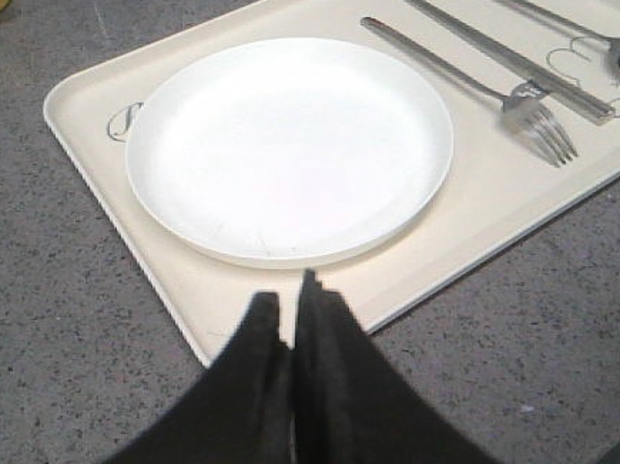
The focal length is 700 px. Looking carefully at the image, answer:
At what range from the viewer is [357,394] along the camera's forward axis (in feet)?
0.276

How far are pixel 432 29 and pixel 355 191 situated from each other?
0.168 m

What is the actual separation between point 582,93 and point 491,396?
0.214 meters

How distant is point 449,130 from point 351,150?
0.186 feet

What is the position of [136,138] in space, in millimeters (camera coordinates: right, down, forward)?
(-100, -54, 397)

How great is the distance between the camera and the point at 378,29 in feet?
1.573

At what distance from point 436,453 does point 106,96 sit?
42.0 centimetres

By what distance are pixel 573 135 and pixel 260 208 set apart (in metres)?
0.186

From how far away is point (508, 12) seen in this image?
489 millimetres

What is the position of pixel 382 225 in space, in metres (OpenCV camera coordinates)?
(0.037, -0.003, 0.361)

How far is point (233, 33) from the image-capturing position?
1.600 ft

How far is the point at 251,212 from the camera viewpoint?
1.229 feet

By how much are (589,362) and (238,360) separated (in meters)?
0.257

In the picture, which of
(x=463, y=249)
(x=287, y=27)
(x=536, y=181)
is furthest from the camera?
(x=287, y=27)

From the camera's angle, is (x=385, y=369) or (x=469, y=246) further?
(x=469, y=246)

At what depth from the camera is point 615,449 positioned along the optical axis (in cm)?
28.9

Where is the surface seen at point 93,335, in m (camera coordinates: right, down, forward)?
(-0.102, 0.049, 0.335)

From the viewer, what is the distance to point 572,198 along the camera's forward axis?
364mm

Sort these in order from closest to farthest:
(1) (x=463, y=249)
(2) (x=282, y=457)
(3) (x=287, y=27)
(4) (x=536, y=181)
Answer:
(2) (x=282, y=457), (1) (x=463, y=249), (4) (x=536, y=181), (3) (x=287, y=27)

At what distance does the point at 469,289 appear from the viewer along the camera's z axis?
34.0 cm

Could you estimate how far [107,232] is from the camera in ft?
1.231

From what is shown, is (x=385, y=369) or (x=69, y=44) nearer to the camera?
(x=385, y=369)

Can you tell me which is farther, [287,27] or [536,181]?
[287,27]
